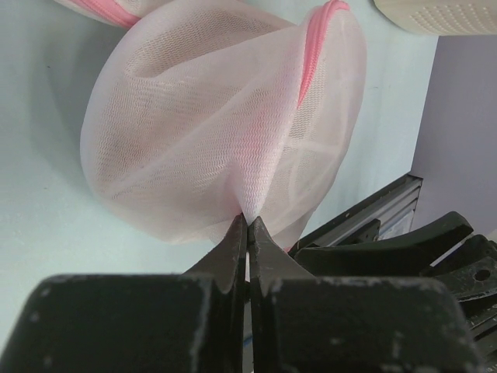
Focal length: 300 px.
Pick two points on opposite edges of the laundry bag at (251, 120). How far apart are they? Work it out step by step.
Actual size ~ 14.9 cm
Edges: (86, 114), (353, 125)
Apparent size = sqrt((353 - 86)**2 + (125 - 114)**2) = 267 px
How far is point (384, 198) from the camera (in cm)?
57.4
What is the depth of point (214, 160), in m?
0.136
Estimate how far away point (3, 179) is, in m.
0.160
